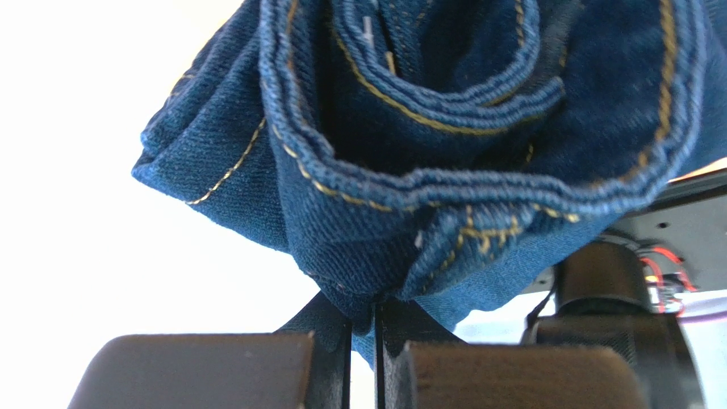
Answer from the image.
Q1. Tell me the distance between pixel (180, 47) and pixel (367, 270). Give it in centimeters.
A1. roughly 28.8 centimeters

Q2. Out of pixel (28, 107) and pixel (528, 34), which one is the farther away?
A2. pixel (28, 107)

Q3. I want to know how far pixel (144, 275) is from the camera. Give it in centimeters.
A3. roughly 34.2 centimeters

Q4. Looking at this photo, would you say pixel (559, 147) is nearer to the camera than pixel (180, 47)?
A4. yes

Q5. Depth order question: does pixel (367, 270) come after pixel (571, 259) going away from the camera?
A5. no

Q6. How far do you reckon pixel (144, 275) is from pixel (28, 107)? Give it in centimeters.
A6. roughly 16.5 centimeters

